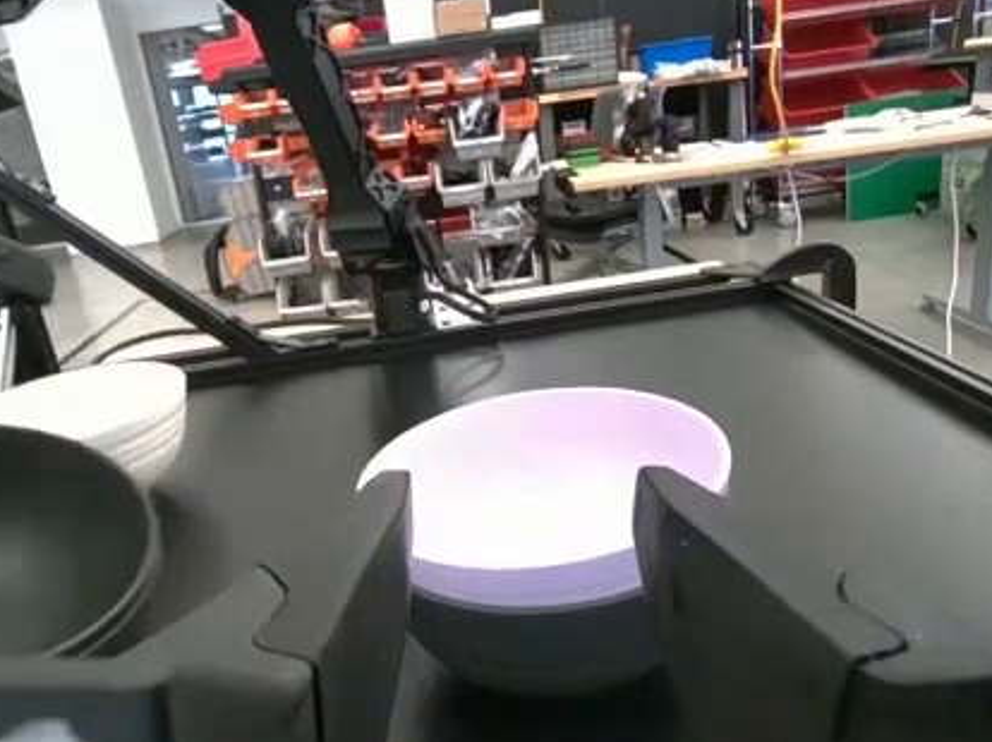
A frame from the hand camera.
Q1. What lateral offset do the fingertips have to make up to be aligned with the lavender bowl at (552, 520)?
A1. 1.5 inches to the right

Q2. Estimate how much forward motion is left before the fingertips draw even with the lavender bowl at (552, 520).
A2. ~8.4 inches

Q3. How far above or below the gripper's pointing line is the lavender bowl at (552, 520) in the wrist camera image?
A3. 5.4 inches down

